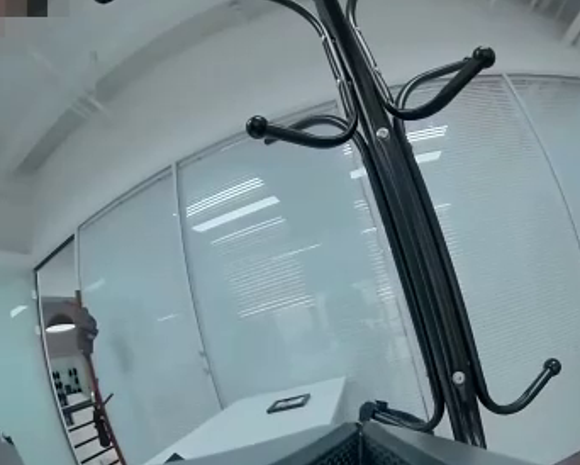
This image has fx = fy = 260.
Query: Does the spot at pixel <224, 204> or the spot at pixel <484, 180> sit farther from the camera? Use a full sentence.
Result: From the camera's viewpoint, the farther of the spot at pixel <224, 204> and the spot at pixel <484, 180> is the spot at pixel <224, 204>.
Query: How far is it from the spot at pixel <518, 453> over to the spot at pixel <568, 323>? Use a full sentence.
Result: The distance from the spot at pixel <518, 453> to the spot at pixel <568, 323> is 0.755 metres.
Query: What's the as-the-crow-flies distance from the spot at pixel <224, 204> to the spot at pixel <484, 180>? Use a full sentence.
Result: The segment joining the spot at pixel <224, 204> and the spot at pixel <484, 180> has a length of 1.367 metres.
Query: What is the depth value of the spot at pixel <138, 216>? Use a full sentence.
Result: From the viewpoint of this photo, the spot at pixel <138, 216> is 1.687 metres away.
